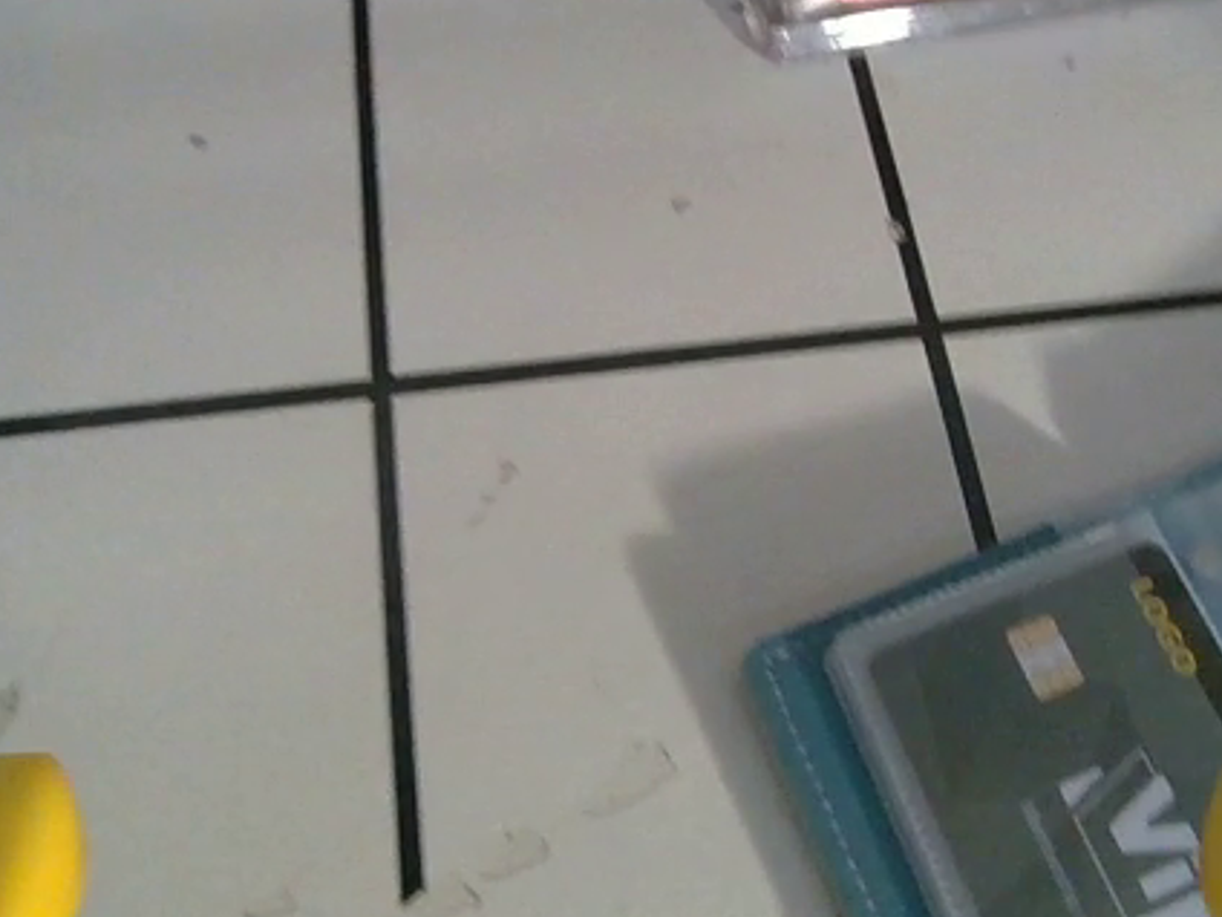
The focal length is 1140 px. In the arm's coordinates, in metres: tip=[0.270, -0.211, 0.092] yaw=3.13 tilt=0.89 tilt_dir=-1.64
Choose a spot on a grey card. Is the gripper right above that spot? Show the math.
Grey card: pixel (1064, 811)
Spot straight below the gripper: (591, 864)
Offset right in the picture ~ 0.069 m
Offset up in the picture ~ 0.007 m
Picture right, in the arm's axes = (cos(yaw), sin(yaw)) = (cos(3.13), sin(3.13)) = (-1.000, 0.012)
Picture up, in the arm's axes = (-sin(yaw), cos(yaw)) = (-0.012, -1.000)
Move = offset right * picture right + offset up * picture up = 0.069 * (-1.000, 0.012) + 0.007 * (-0.012, -1.000) = (-0.069, -0.006) m
Goal = tip + move = (0.270, -0.211) + (-0.069, -0.006) = (0.201, -0.217) m
Distance to move = sqrt((-0.069)**2 + (-0.006)**2) = 0.069 m
Lined up (within 0.02 m)? 0.069 >= 0.02, so no
